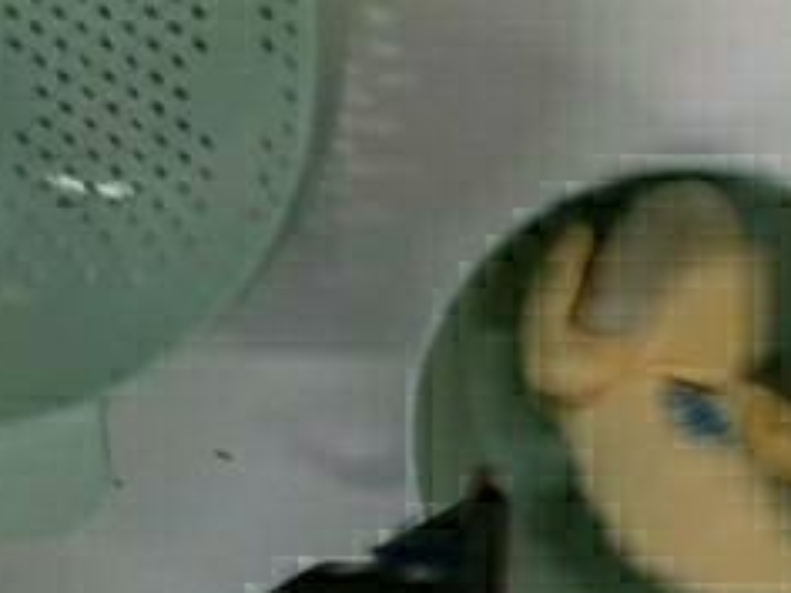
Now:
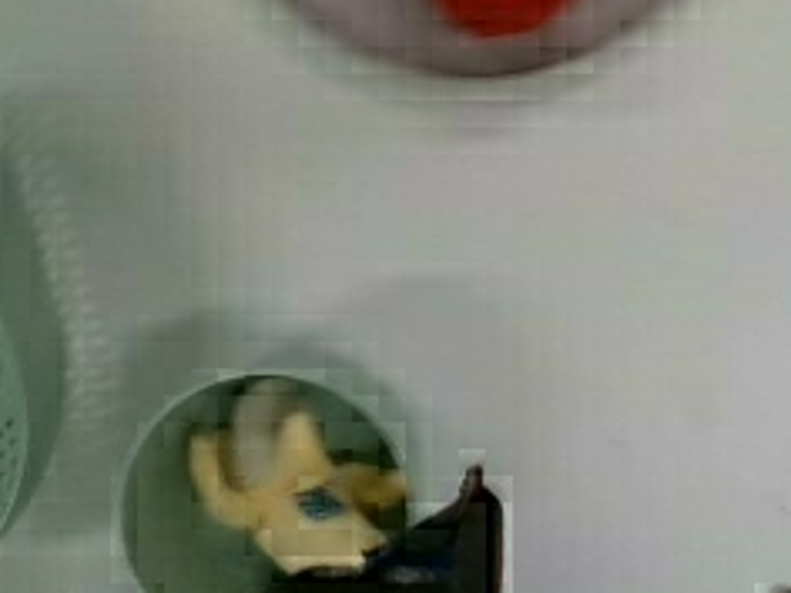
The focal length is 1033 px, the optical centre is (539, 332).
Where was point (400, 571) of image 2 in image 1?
on the gripper
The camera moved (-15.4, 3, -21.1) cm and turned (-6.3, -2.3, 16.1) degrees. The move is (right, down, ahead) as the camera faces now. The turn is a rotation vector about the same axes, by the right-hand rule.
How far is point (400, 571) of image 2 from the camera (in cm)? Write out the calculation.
Match in image 1: it moves with the camera, so can't triangulate
Depth ≈ 12.5 cm
